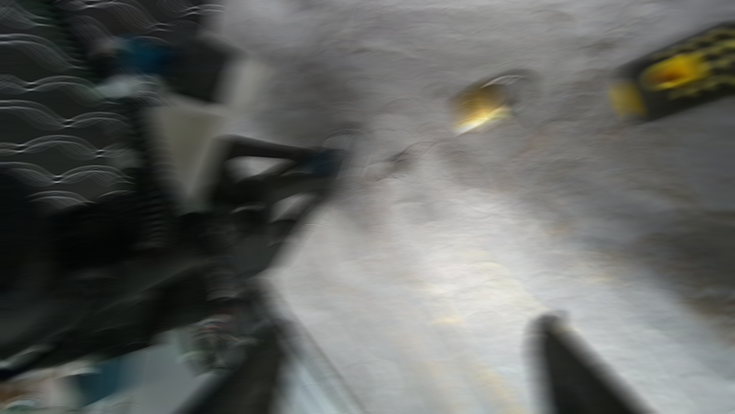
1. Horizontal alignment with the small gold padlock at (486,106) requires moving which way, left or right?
Right
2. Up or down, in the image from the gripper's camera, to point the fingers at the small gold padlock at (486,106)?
Up
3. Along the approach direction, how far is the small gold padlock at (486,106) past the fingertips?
0.12 m
